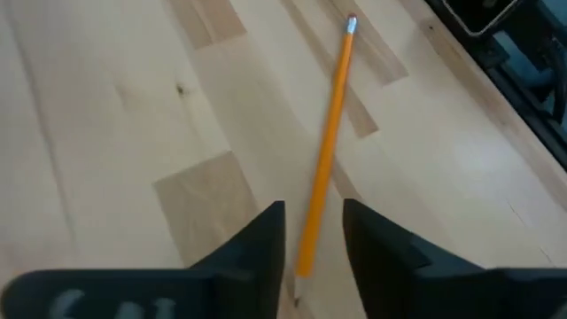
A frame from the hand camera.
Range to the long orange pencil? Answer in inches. About 5.6 inches.
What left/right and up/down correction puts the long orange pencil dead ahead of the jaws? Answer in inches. Left 0.0 inches; down 1.5 inches.
